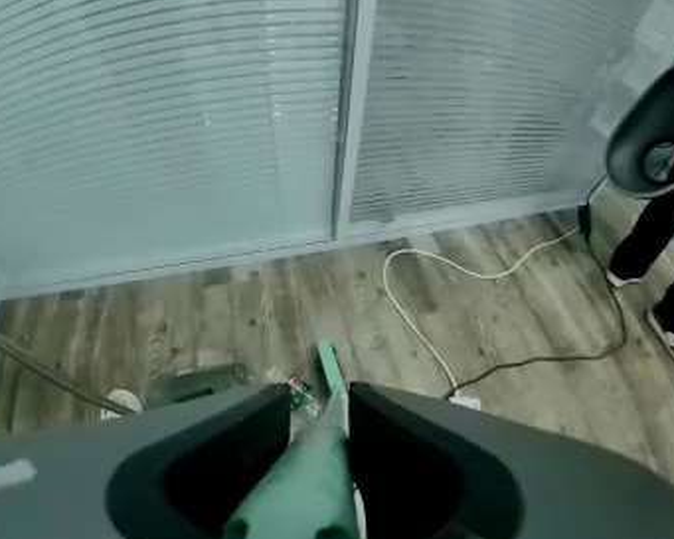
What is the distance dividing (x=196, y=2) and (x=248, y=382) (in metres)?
0.795

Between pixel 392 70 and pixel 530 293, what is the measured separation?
2.695 feet

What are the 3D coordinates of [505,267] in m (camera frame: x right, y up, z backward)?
(0.581, 0.000, -0.970)

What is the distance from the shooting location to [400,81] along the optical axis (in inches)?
22.12

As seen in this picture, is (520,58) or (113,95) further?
(520,58)

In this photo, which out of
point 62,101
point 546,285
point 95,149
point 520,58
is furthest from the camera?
point 546,285

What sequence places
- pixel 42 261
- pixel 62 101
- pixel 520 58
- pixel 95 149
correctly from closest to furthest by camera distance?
pixel 62 101 → pixel 95 149 → pixel 520 58 → pixel 42 261

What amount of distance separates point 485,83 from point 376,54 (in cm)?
29.9

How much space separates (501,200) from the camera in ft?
3.351

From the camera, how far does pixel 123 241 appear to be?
728 millimetres

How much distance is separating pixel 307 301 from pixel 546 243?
0.951 m

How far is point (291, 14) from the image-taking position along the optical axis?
1.347ft

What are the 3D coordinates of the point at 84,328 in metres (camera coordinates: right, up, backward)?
(-0.739, -0.189, -0.715)

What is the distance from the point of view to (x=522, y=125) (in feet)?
2.418

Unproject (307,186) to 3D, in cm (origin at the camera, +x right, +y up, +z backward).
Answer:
(-7.7, 21.7, -76.0)

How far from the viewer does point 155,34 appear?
0.365 meters

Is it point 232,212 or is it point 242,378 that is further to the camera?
point 232,212

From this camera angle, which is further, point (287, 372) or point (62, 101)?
point (287, 372)

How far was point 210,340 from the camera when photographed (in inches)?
29.62

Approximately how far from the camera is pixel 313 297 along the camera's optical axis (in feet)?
2.801

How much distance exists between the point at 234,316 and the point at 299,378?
0.247m

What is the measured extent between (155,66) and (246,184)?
0.339 m

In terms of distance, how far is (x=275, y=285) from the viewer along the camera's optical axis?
86.7cm
